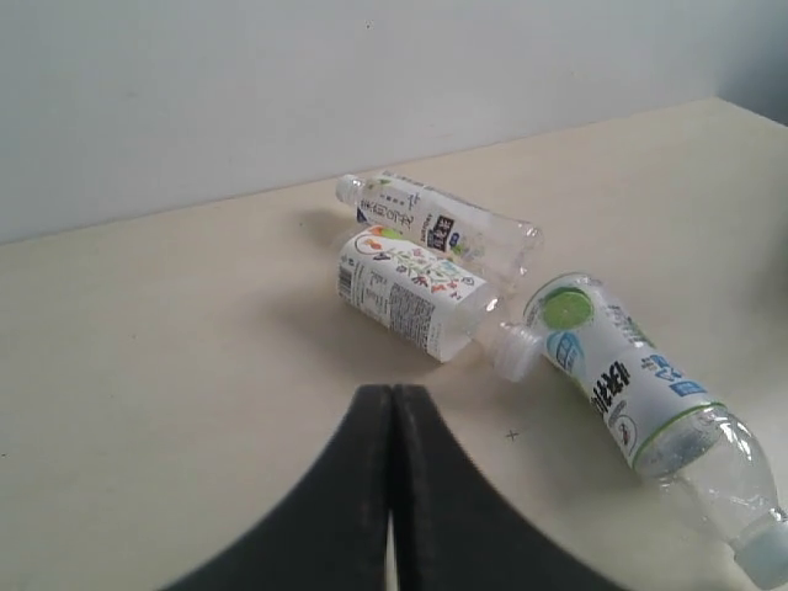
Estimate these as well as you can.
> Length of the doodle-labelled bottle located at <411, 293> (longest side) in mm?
170
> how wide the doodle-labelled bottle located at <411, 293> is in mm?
68
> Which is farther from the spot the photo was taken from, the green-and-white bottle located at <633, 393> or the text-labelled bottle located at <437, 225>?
text-labelled bottle
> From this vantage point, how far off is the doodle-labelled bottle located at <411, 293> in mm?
450
